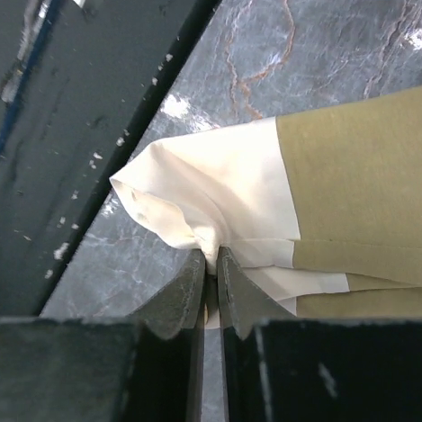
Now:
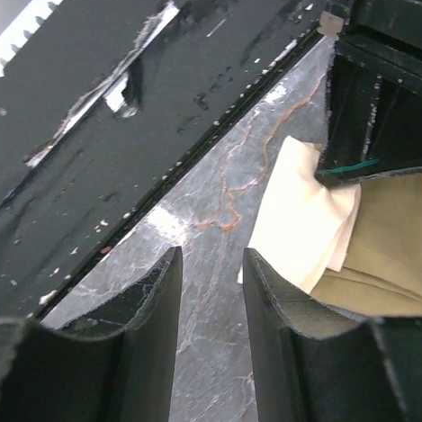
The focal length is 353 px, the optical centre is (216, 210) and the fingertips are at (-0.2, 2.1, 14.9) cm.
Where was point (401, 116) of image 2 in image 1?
out of view
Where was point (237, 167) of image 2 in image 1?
[248, 43]
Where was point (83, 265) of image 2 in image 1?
[87, 211]
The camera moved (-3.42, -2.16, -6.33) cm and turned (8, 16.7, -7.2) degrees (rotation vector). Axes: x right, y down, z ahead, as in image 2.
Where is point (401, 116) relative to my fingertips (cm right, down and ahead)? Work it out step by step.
Match in image 1: out of view, so can't triangulate
Depth by eye ≈ 13.8 cm
Right of the camera = (x - centre x) · depth / focal length = (401 - 216) · 13.8 / 353 = 7.2 cm
Down from the camera = (y - centre y) · depth / focal length = (116 - 210) · 13.8 / 353 = -3.7 cm
Offset = (right, down, depth) - fingertips = (7.2, -3.7, 13.8) - (-0.2, 2.1, 14.9) = (7.4, -5.8, -1.1) cm
Is that point where the fingertips would close? no
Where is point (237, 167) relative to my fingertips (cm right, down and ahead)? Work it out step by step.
Match in image 1: (248, 43)
Lens distortion: small
Without the rotation = (248, 43) rotated by (-8, -16.7, 7.2) degrees = (162, 98)
Disparity in x = 162 - 237 = -75 px
Pixels from centre = 162 - 216 = -54 px
Depth = (focal length · move right - pixels from centre · move ahead) / disparity = (353 · (-3.42) - (-54) · (-6.33)) / (-75) = (-1207.26 - 341.82) / (-75) = -1549.08 / (-75) = 20.7 cm
Right of the camera = (x - centre x) · depth / focal length = (237 - 216) · 20.7 / 353 = 1.2 cm
Down from the camera = (y - centre y) · depth / focal length = (167 - 210) · 20.7 / 353 = -2.5 cm
Offset = (right, down, depth) - fingertips = (1.2, -2.5, 20.7) - (-0.2, 2.1, 14.9) = (1.4, -4.6, 5.8) cm
Is that point where the fingertips would close? no
